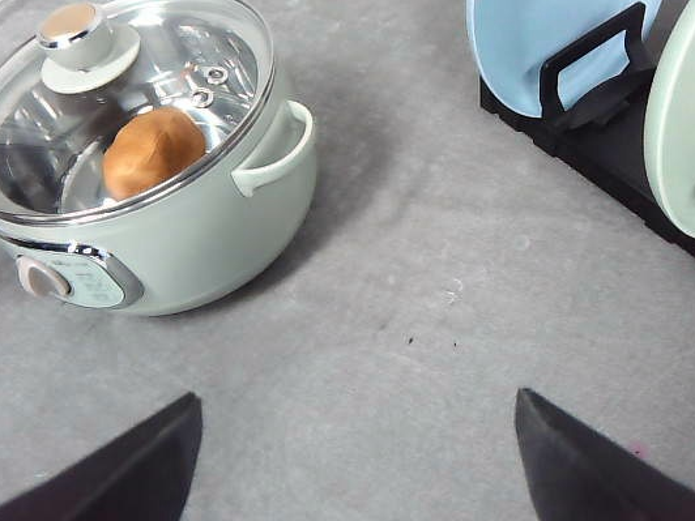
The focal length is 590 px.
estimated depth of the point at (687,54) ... 32 cm
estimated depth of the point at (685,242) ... 42 cm
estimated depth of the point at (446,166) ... 52 cm
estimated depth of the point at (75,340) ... 49 cm
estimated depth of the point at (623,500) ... 8 cm
